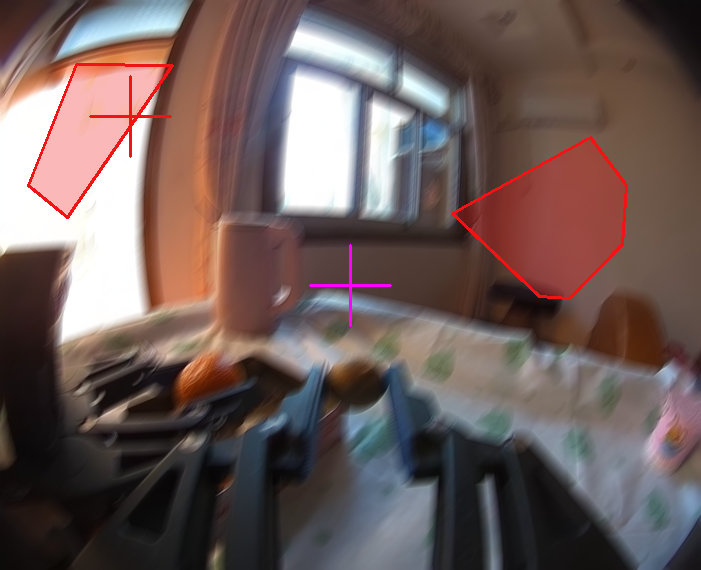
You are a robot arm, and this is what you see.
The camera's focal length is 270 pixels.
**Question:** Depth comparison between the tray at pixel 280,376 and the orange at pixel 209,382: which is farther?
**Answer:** tray

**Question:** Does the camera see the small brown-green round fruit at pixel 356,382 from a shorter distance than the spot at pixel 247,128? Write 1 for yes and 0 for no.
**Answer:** 1

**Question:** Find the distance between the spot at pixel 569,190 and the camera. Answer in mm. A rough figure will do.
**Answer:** 1595

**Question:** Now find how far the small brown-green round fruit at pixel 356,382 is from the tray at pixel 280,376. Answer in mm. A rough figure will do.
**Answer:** 237

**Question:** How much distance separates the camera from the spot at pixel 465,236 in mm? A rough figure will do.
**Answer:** 2183

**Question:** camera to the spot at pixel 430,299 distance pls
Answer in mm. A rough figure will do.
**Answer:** 2079

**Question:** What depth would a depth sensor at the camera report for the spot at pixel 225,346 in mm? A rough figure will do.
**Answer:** 424

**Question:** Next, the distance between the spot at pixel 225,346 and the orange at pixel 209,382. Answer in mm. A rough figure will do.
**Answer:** 323

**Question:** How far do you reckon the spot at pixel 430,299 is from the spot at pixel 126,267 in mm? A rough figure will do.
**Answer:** 2010

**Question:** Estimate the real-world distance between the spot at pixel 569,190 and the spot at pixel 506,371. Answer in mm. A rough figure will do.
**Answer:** 2313

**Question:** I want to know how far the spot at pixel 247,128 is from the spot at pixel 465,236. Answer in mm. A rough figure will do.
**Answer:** 1937

